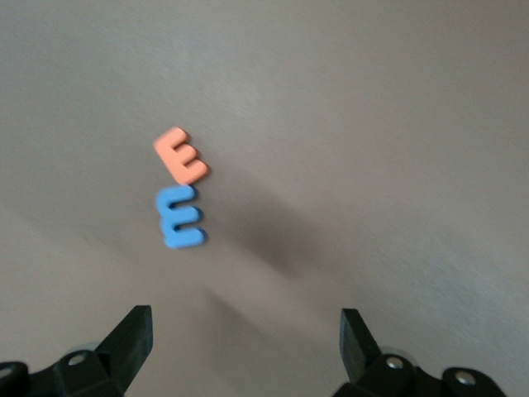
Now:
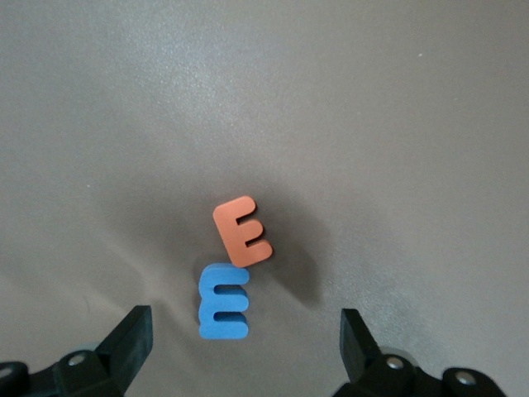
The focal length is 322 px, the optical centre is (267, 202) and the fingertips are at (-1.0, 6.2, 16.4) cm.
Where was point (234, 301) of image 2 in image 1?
[186, 213]
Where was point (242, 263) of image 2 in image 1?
[184, 181]
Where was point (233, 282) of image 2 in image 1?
[182, 198]
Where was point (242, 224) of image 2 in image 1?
[178, 150]
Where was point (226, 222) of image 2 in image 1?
[165, 150]
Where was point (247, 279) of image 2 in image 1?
[193, 194]
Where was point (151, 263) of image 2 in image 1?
[115, 195]
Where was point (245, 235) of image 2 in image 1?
[183, 158]
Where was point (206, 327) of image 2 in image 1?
[168, 238]
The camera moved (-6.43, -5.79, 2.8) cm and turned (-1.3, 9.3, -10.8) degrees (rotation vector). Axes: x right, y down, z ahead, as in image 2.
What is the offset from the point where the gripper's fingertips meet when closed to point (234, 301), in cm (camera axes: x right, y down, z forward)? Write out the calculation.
Same point in image 1: (186, 213)
Lens distortion: small
Corrected for the turn = (186, 213) rotated by (1.3, -9.3, 10.8) degrees = (128, 185)
Shift in y = 185 - 301 = -116 px
Pixels from centre = 185 - 202 = -17 px
Depth = (focal length * move down - pixels from centre * move ahead) / shift = (322 * (-5.79) - (-17) * 2.8) / (-116) = (-1864.38 - (-47.6)) / (-116) = -1816.78 / (-116) = 15.7 cm
Right of the camera = (x - centre x) * depth / focal length = (234 - 267) * 15.7 / 322 = -1.6 cm
Down from the camera = (y - centre y) * depth / focal length = (301 - 202) * 15.7 / 322 = 4.8 cm
Offset = (right, down, depth) - fingertips = (-1.6, 4.8, 15.7) - (-1.0, 6.2, 16.4) = (-0.6, -1.4, -0.7) cm
Between the fingers? maybe
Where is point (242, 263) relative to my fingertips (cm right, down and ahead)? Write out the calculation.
Same point in image 1: (184, 181)
Lens distortion: small
Corrected for the turn = (184, 181) rotated by (1.3, -9.3, 10.8) degrees = (132, 151)
Shift in y = 151 - 263 = -112 px
Pixels from centre = 151 - 202 = -51 px
Depth = (focal length * move down - pixels from centre * move ahead) / shift = (322 * (-5.79) - (-51) * 2.8) / (-112) = (-1864.38 - (-142.8)) / (-112) = -1721.58 / (-112) = 15.4 cm
Right of the camera = (x - centre x) * depth / focal length = (242 - 267) * 15.4 / 322 = -1.2 cm
Down from the camera = (y - centre y) * depth / focal length = (263 - 202) * 15.4 / 322 = 2.9 cm
Offset = (right, down, depth) - fingertips = (-1.2, 2.9, 15.4) - (-1.0, 6.2, 16.4) = (-0.2, -3.3, -1.0) cm
Between the fingers? no
